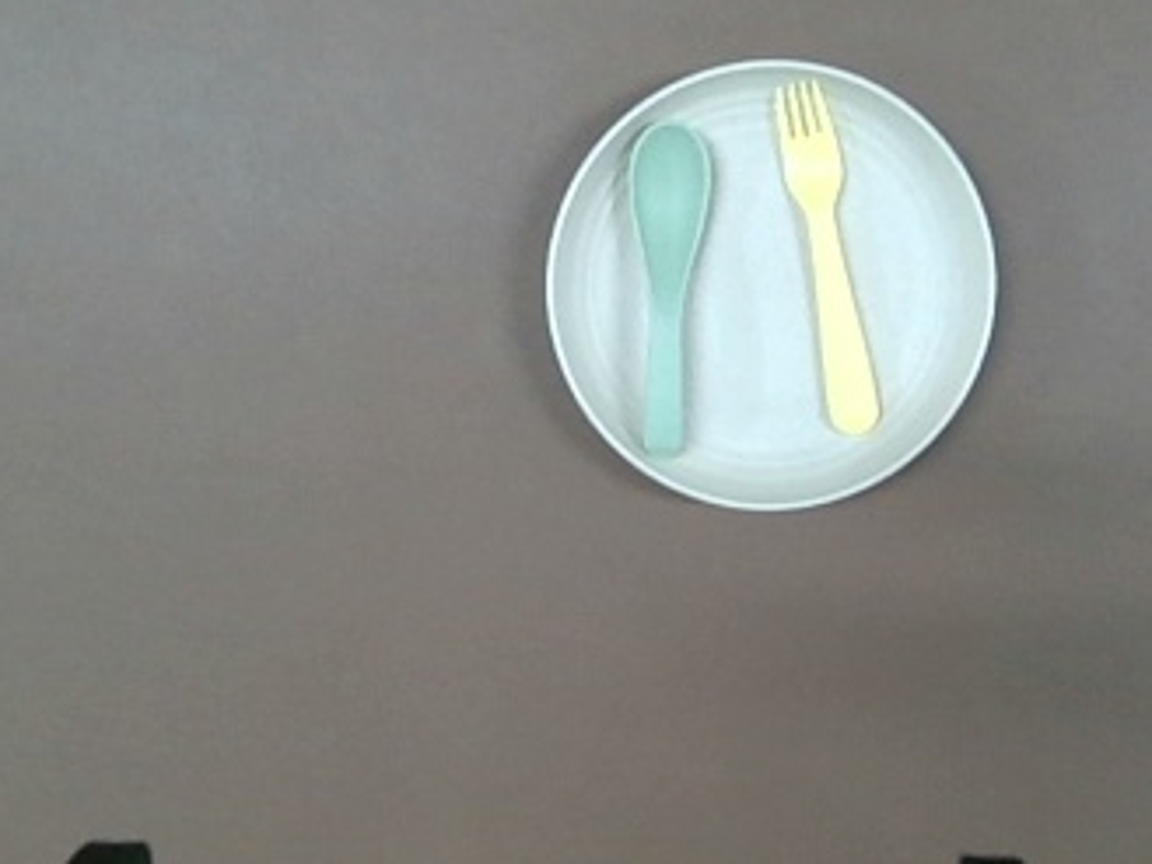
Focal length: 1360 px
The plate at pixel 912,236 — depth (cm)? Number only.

62.2

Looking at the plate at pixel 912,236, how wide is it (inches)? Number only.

8.0

